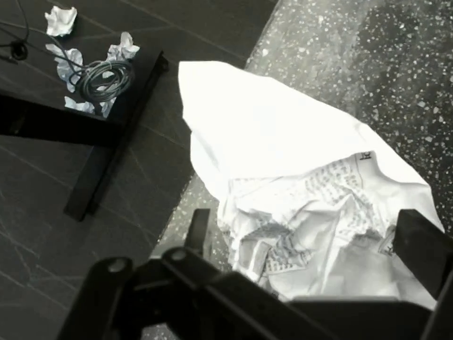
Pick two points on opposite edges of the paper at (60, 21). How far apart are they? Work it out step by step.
Real size ≈ 9.3 cm
Endpoints: (46, 20), (73, 22)
Size in the image = √((73 − 46)² + (22 − 20)²) = 27 px
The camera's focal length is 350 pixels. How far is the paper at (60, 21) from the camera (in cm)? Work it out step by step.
Distance = focal length × real size ÷ size in the image = 350 × 9.3 ÷ 27 = 120.6 cm
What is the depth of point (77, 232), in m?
1.214
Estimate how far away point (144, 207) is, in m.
1.177
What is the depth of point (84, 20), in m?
1.184
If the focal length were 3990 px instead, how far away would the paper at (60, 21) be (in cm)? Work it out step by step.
Distance = focal length × real size ÷ size in the image = 3990 × 9.3 ÷ 27 = 1374.3 cm
